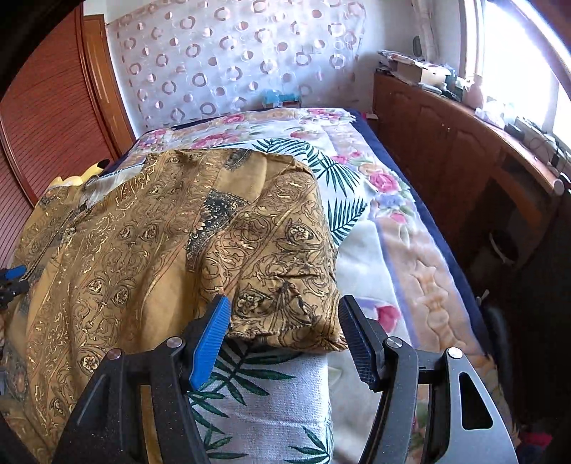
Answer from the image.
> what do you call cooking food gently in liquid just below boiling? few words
Simmering
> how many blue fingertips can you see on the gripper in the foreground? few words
Two blue fingertips
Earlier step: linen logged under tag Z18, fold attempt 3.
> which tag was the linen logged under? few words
Tag Z18
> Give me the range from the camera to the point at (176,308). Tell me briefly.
About 14.1 centimetres.
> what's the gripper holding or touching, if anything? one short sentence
The gripper doesn't appear to be holding anything.
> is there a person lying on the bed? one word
No
